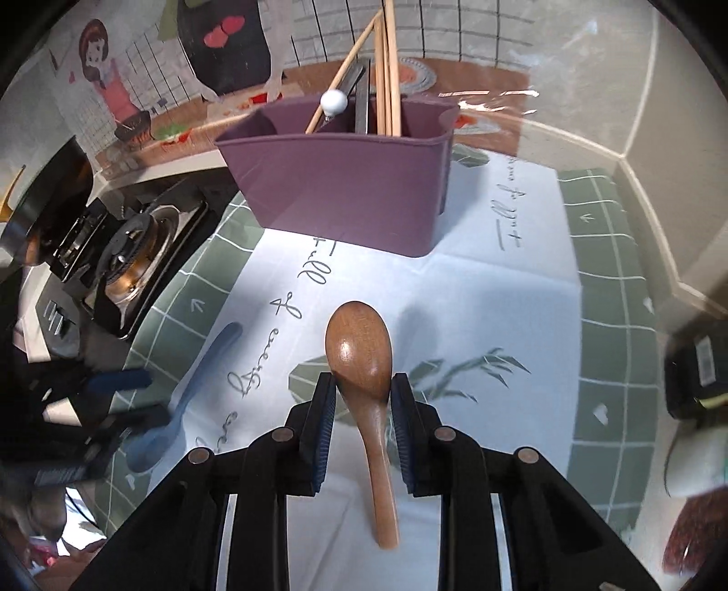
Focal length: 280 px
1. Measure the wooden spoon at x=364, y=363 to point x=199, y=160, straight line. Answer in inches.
20.3 in.
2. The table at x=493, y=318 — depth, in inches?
7.4 in.
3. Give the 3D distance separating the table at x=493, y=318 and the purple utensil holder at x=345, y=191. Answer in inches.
5.5 in.
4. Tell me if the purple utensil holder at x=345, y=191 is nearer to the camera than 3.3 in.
No.
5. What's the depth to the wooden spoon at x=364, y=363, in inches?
4.7 in.
